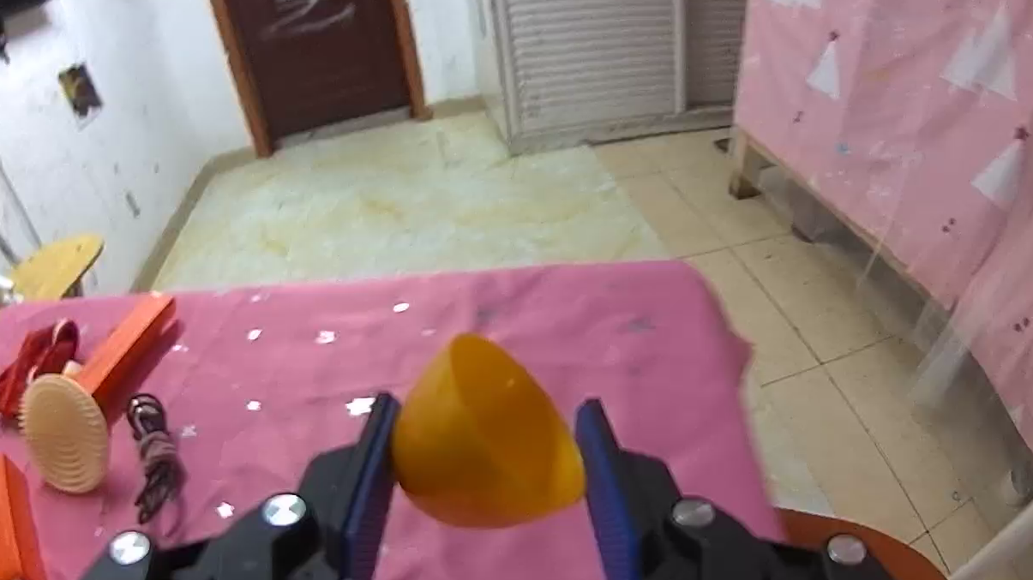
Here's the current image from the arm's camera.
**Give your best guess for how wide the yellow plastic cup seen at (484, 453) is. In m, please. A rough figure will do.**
0.04 m

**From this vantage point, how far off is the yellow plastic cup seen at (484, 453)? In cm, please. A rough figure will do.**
9 cm

